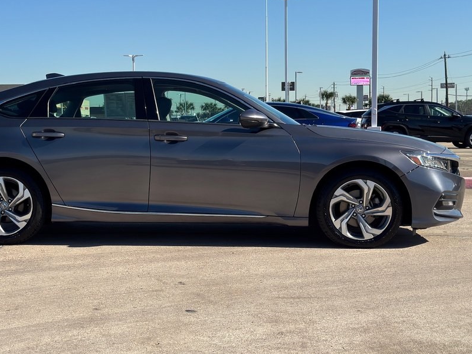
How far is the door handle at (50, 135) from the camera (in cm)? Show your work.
Edges: (31, 134), (64, 134)
Actual span: about 26.5 cm
Span in the image = 64 - 31 = 33 px
Focal length: about 820 px
Depth = focal length * actual span / span in the image = 820 * 26.5 / 33 = 658.5 cm
